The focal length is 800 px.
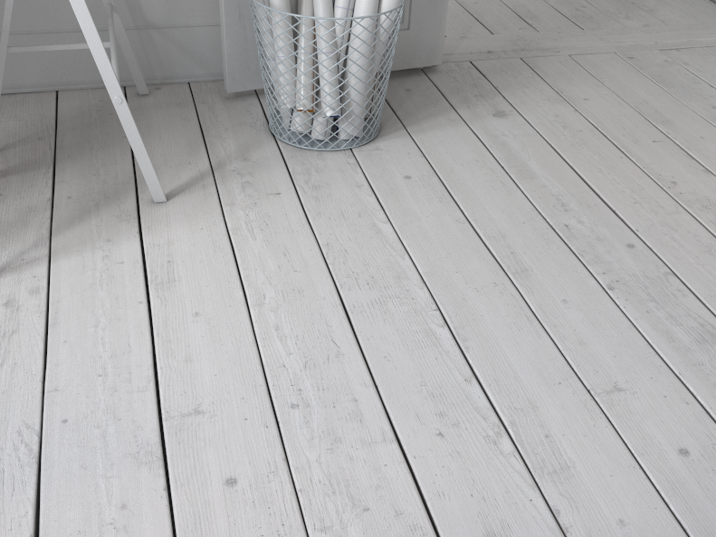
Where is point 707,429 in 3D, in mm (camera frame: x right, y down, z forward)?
(570, 263, 1289)

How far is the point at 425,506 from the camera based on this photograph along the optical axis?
1.17 m

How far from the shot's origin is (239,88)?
7.17ft

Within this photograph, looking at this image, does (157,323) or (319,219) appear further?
(319,219)

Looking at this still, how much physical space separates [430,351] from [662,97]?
1.39 m

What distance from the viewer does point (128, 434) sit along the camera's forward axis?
124cm

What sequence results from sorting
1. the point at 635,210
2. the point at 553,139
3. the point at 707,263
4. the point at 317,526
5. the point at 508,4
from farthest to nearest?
the point at 508,4, the point at 553,139, the point at 635,210, the point at 707,263, the point at 317,526

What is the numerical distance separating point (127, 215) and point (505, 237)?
808 mm

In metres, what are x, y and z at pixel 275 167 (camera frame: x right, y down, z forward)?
(-0.20, -0.24, 1.92)

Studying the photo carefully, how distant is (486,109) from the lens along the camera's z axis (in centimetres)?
223

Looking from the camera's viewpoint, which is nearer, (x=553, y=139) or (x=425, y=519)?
(x=425, y=519)

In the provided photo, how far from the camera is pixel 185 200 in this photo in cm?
178

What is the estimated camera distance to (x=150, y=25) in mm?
2177

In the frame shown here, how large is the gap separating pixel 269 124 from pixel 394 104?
37 cm

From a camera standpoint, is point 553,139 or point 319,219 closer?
point 319,219

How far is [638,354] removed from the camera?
143cm

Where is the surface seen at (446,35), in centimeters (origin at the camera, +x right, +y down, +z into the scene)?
(30, -78, 268)

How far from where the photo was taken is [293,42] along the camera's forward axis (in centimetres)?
198

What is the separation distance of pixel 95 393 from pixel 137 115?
1006mm

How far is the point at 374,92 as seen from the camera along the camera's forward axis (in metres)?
1.94

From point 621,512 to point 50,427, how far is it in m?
0.86

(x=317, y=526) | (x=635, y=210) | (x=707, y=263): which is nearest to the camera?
(x=317, y=526)

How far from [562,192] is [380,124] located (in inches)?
20.9
